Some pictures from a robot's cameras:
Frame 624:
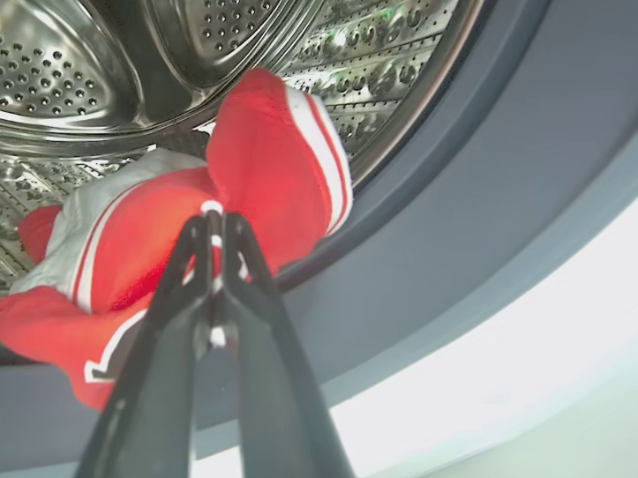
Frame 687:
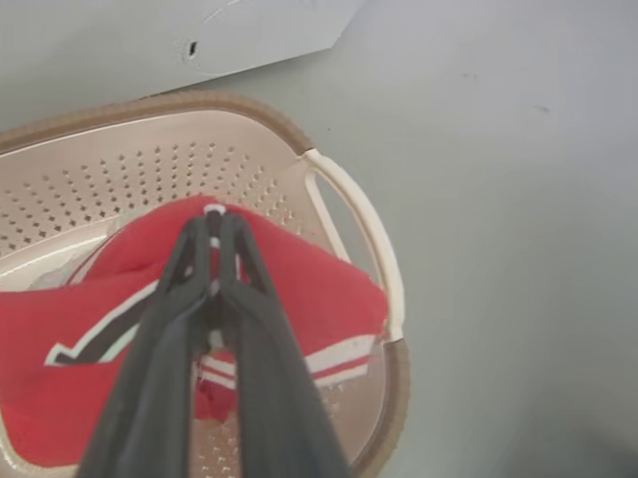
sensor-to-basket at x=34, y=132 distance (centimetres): 21.4
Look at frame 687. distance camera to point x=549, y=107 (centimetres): 53.9
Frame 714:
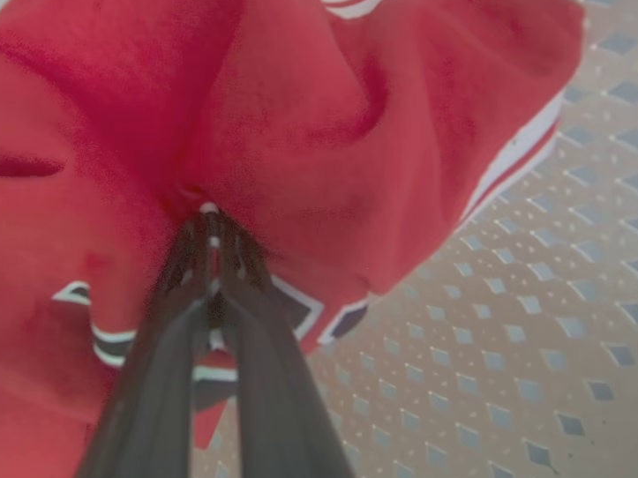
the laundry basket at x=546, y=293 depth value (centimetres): 17.7
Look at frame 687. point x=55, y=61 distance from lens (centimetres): 25.9
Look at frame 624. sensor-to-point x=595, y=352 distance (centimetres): 25.2
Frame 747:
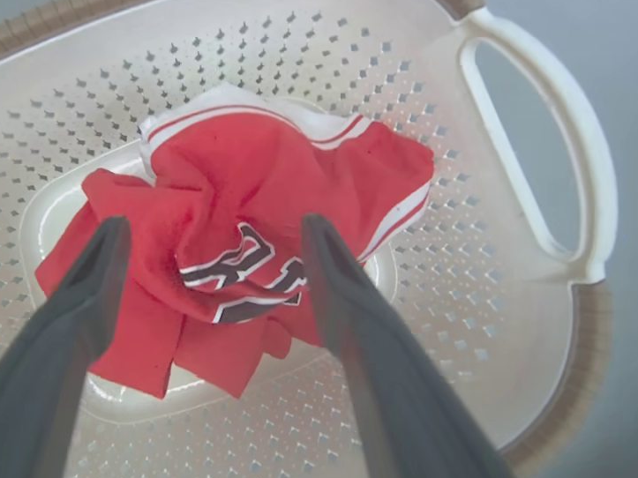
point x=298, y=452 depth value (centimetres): 23.4
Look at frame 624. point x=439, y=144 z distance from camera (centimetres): 22.6
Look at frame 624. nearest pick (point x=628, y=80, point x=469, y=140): point x=628, y=80
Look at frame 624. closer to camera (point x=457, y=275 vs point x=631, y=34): point x=631, y=34
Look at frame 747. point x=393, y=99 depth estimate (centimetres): 27.3
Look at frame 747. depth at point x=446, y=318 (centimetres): 28.7
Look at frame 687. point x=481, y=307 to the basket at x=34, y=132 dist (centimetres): 41.2
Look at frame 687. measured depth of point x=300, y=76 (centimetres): 44.5
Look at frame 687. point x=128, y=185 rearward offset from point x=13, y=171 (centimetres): 7.5
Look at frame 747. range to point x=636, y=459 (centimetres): 38.9
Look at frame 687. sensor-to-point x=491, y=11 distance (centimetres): 54.8
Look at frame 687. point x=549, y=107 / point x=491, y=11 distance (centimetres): 13.4
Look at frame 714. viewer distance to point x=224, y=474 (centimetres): 17.5
